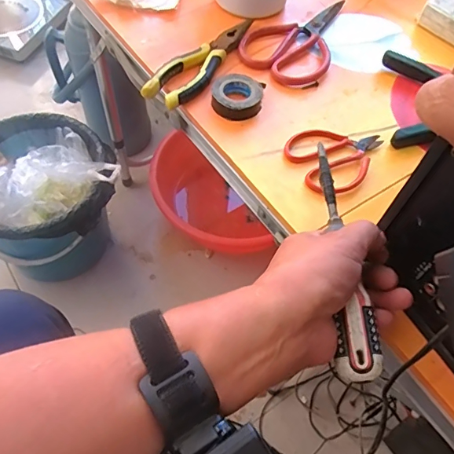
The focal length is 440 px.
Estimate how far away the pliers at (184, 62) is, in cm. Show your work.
Opposite edges: (141, 95), (253, 21)
True span across the line of sight ~ 15.3 cm
Span in pixels = sqrt((253 - 141)**2 + (95 - 21)**2) = 134 px
Distance = focal length * true span / span in pixels = 440 * 15.3 / 134 = 50.2 cm
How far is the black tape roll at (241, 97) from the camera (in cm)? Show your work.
Opposite edges: (211, 97), (263, 97)
True span across the line of sight ~ 5.6 cm
Span in pixels = 263 - 211 = 52 px
Distance = focal length * true span / span in pixels = 440 * 5.6 / 52 = 47.4 cm
